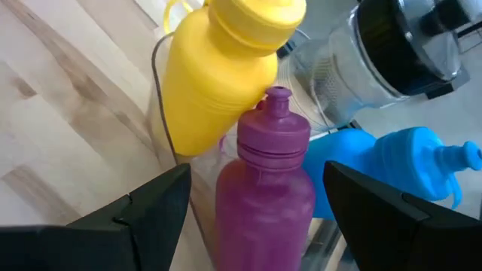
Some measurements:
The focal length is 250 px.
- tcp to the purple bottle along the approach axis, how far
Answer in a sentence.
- Measured along the approach axis, the fingertips are short of the purple bottle by 3.3 centimetres.
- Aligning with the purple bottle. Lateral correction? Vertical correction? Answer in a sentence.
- To line the gripper up with the purple bottle, it should move 0.5 centimetres right and 3.1 centimetres down.
